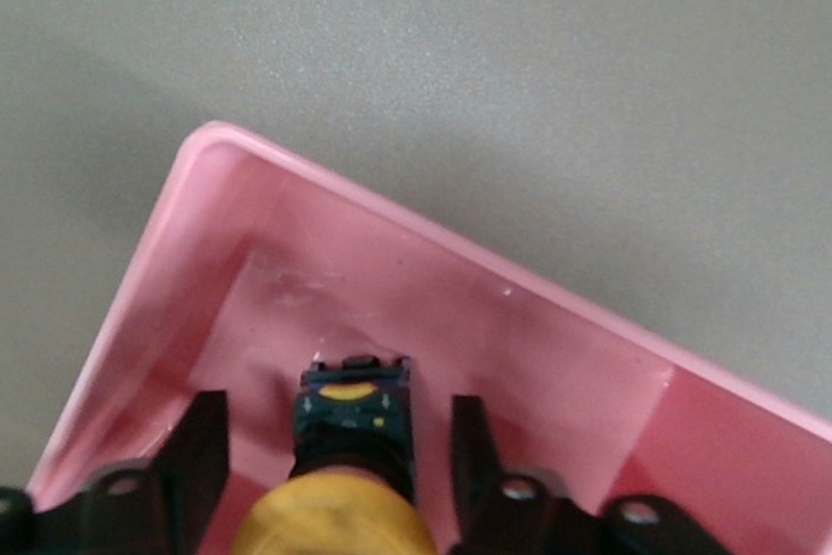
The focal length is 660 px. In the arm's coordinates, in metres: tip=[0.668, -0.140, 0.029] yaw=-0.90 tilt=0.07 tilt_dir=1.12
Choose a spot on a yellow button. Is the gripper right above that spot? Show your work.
Yellow button: at (332, 533)
Where the gripper would land: (343, 431)
Gap right in the picture: about 0.002 m
Gap up in the picture: about 0.003 m
Picture right, in the arm's axes = (cos(yaw), sin(yaw)) = (cos(-0.90), sin(-0.90)) = (0.622, -0.783)
Picture up, in the arm's axes = (-sin(yaw), cos(yaw)) = (0.783, 0.622)
Move = gap right * picture right + gap up * picture up = 0.002 * (0.622, -0.783) + 0.003 * (0.783, 0.622) = (0.004, 0.000) m
New position = tip + move = (0.668, -0.140) + (0.004, 0.000) = (0.672, -0.140) m
Distance to move = sqrt(0.004^2 + 0.000^2) = 0.004 m
Lined up (within 0.02 m)? 0.004 < 0.02, so yes
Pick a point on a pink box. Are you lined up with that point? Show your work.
Pink box: at (270, 265)
Where the gripper would land: (343, 431)
Gap right in the picture: about -0.023 m
Gap up in the picture: about 0.036 m
Picture right, in the arm's axes = (cos(yaw), sin(yaw)) = (cos(-0.90), sin(-0.90)) = (0.622, -0.783)
Picture up, in the arm's axes = (-sin(yaw), cos(yaw)) = (0.783, 0.622)
Move = gap right * picture right + gap up * picture up = -0.023 * (0.622, -0.783) + 0.036 * (0.783, 0.622) = (0.014, 0.040) m
New position = tip + move = (0.668, -0.140) + (0.014, 0.040) = (0.682, -0.100) m
Distance to move = sqrt(0.014^2 + 0.040^2) = 0.042 m
Lined up (within 0.02 m)? 0.042 >= 0.02, so no
